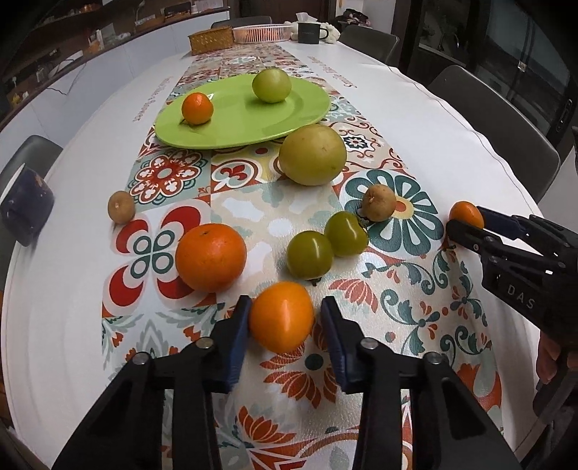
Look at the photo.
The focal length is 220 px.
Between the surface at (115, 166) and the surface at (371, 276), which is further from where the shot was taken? the surface at (115, 166)
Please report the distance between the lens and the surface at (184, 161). 7.8 in
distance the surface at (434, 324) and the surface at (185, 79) 23.4 in
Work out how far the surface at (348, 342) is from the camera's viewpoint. 3.2 in
